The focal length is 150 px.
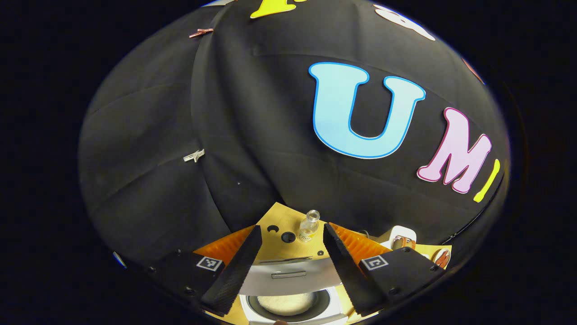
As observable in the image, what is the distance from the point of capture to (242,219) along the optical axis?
0.807m

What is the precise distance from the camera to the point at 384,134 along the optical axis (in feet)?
1.103

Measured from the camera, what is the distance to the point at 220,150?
1.927 feet

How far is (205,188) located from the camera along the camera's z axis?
0.669 metres

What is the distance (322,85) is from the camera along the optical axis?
33.8 centimetres

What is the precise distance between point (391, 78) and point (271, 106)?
0.379 m

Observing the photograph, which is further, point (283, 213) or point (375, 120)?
point (283, 213)

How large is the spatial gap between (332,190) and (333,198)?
4.3 centimetres

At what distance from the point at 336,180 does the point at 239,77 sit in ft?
1.723

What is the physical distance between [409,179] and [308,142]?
0.370 m

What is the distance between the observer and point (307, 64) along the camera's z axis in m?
0.314

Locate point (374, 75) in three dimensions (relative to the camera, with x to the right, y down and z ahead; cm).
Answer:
(22.2, -27.3, 25.9)

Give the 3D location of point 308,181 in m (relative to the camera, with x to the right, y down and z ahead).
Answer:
(0.067, 0.066, 0.527)

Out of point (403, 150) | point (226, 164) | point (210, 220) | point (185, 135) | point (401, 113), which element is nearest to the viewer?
point (401, 113)

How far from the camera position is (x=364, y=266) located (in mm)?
62

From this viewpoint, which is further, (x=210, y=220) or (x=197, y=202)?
(x=210, y=220)

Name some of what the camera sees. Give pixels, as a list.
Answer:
- open rice cooker [288,293]

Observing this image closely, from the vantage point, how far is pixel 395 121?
0.302m
